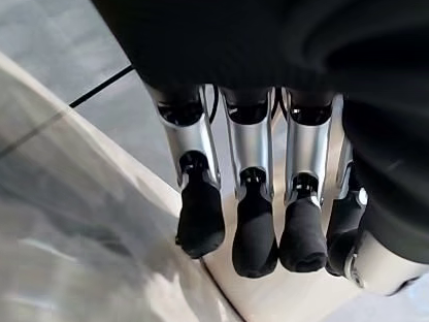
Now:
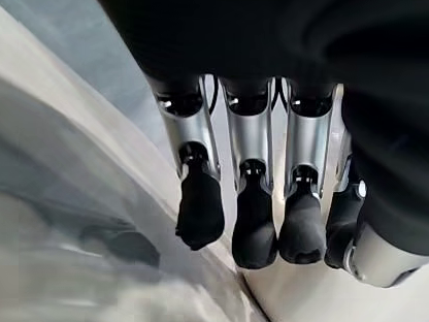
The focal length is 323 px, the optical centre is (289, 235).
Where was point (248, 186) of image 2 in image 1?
moved
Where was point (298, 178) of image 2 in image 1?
moved
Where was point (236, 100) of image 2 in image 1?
on the gripper
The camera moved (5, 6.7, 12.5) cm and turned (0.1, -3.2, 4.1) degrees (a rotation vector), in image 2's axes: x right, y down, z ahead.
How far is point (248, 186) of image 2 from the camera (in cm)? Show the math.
In image 1: it moved, so can't triangulate
Estimated depth ~ 13.7 cm
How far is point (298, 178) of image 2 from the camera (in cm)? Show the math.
In image 1: it moved, so can't triangulate
Estimated depth ~ 13.9 cm
